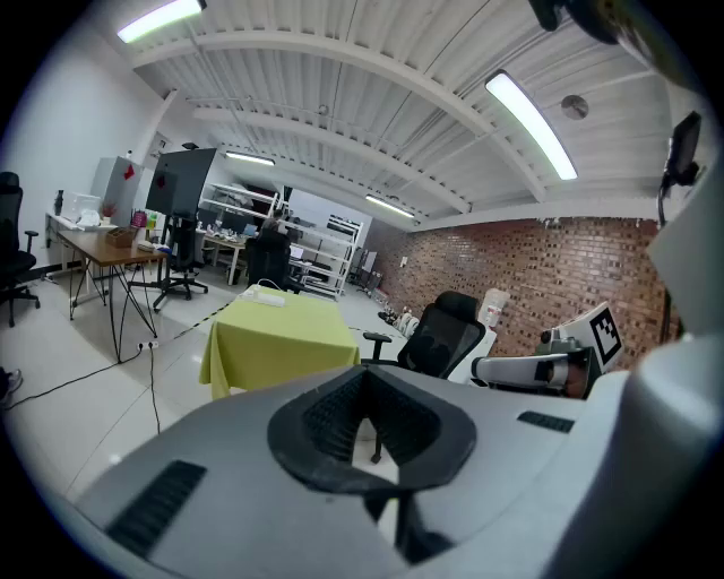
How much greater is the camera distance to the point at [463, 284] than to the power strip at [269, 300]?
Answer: My estimate is 1.77 m.
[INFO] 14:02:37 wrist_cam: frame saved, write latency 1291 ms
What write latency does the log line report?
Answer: 1291 ms
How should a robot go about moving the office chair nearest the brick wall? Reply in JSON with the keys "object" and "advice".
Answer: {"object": "black office chair", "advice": "Push or pull it slowly by the backrest or armrest, keeping it upright and clear of nearby equipment."}
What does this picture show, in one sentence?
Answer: A fisheye view of a workshop-like office with desks, black office chairs, shelving, a brick wall and a table draped in a yellow-green cloth, with grey and black equipment close to the camera.
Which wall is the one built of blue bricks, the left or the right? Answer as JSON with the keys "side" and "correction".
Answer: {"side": "right", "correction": "The bricks are not blue; they are reddish-brown and tan."}
